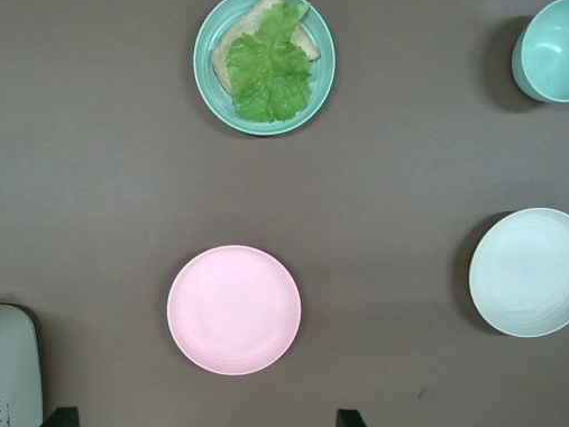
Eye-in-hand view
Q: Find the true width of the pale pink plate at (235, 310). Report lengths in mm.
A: 202 mm
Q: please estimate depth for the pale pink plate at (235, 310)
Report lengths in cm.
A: 66.9 cm
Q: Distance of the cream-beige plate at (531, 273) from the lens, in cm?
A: 66.0 cm
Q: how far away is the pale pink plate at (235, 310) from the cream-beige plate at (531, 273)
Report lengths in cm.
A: 45.7 cm
